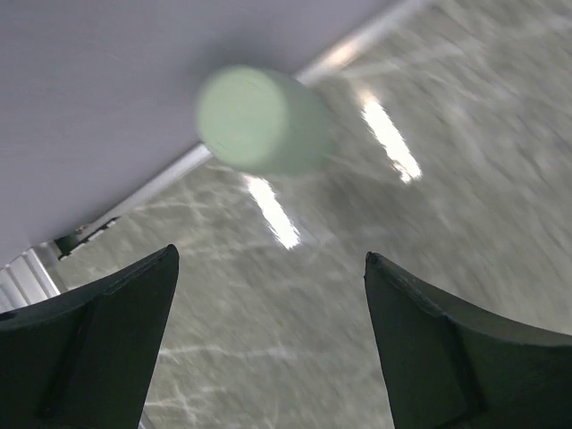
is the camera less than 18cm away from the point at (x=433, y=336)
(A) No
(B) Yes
B
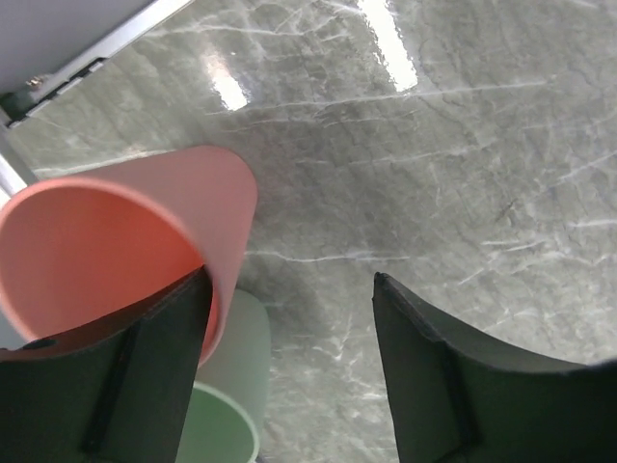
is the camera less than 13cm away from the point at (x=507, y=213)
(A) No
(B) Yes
A
